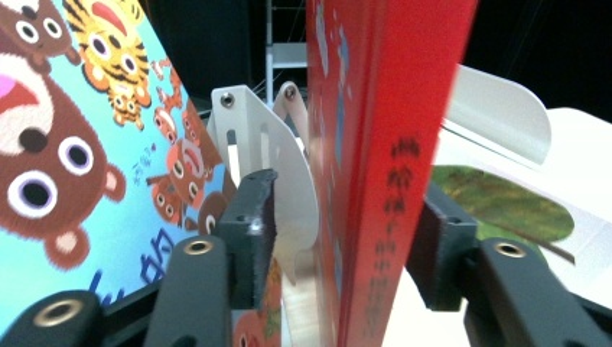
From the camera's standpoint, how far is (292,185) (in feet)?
0.64

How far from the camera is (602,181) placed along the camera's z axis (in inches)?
16.64

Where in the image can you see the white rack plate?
(279, 190)

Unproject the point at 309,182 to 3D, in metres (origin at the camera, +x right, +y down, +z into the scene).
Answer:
(0.002, 0.005, 0.180)

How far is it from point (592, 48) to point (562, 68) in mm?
125

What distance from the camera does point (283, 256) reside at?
256 millimetres

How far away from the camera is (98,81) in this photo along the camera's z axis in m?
0.11

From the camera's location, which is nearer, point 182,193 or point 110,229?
point 110,229

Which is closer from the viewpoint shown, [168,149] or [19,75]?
[19,75]

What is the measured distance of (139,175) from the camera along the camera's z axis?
0.12 m

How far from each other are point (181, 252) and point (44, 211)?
1.72 inches

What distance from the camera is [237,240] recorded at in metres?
0.07

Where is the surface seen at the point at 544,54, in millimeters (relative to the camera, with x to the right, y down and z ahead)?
(1127, -564, 1466)

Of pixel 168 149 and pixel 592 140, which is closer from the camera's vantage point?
pixel 168 149

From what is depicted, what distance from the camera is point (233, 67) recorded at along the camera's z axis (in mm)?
1669

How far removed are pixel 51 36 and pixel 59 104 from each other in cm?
2.2

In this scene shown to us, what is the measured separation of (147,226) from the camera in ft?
0.38

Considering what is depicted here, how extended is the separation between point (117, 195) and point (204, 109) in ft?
6.37
